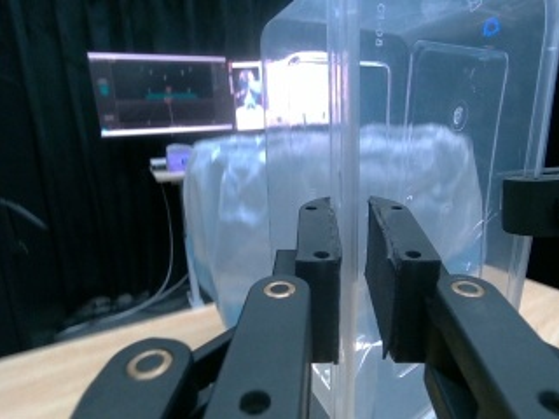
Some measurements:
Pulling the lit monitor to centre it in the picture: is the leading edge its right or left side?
right

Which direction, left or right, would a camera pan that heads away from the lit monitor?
right

